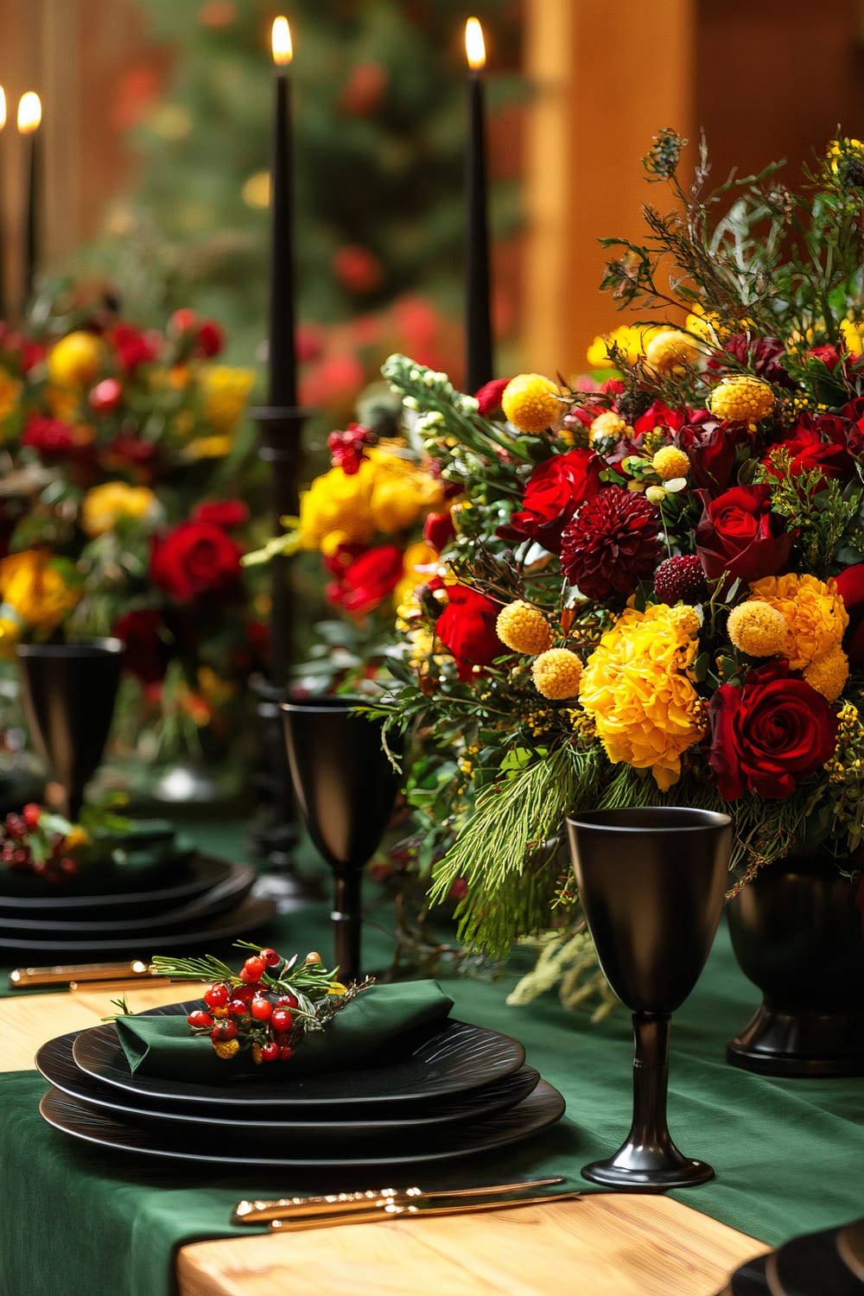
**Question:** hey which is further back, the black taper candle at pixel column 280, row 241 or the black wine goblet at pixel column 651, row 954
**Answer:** black taper candle

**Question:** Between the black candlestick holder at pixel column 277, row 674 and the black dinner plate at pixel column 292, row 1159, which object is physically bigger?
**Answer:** black candlestick holder

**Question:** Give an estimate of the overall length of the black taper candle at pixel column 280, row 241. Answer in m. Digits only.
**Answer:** 0.29

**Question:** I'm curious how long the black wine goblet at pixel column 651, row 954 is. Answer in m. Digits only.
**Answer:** 0.18

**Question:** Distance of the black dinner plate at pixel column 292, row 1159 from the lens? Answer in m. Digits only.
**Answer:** 1.22

